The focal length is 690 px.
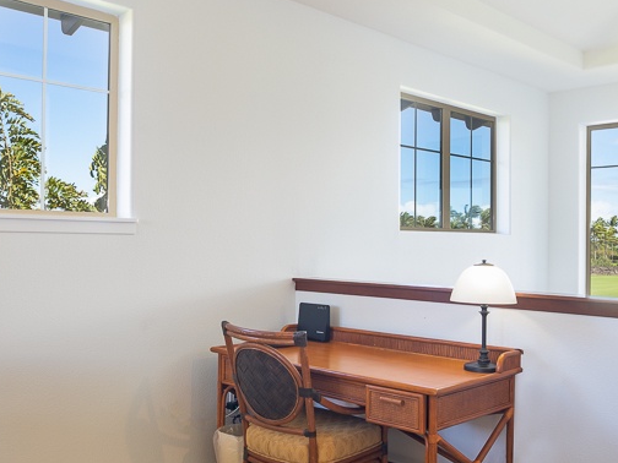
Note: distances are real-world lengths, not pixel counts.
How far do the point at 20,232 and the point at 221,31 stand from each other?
1604 millimetres

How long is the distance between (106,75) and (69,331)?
1.33 metres

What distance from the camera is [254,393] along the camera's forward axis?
9.85 ft

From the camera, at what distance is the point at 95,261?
349 cm

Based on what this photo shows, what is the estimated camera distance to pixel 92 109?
3650 millimetres

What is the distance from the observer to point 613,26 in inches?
210

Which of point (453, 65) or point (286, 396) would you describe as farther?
point (453, 65)

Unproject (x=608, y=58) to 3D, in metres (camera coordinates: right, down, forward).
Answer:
(2.46, -1.41, 5.56)

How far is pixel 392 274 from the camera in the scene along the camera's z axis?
16.4 feet

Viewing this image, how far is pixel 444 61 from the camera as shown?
17.8 feet

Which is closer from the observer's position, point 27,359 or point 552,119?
point 27,359

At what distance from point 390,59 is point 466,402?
2.95 metres

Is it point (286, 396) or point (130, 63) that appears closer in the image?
point (286, 396)

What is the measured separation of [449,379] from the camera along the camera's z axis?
9.32 feet

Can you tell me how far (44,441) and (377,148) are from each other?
284 centimetres

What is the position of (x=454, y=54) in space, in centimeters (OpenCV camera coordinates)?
(115, -138, 539)

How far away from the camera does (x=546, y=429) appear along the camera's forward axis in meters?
3.00

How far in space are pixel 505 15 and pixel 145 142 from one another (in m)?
2.80

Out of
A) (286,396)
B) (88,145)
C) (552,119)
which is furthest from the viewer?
(552,119)

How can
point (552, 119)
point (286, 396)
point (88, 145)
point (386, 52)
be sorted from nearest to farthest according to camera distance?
point (286, 396) → point (88, 145) → point (386, 52) → point (552, 119)

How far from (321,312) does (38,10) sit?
6.99 ft

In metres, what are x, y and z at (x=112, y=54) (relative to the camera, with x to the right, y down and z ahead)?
(-1.02, -0.92, 3.69)

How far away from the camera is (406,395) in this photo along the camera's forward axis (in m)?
2.71
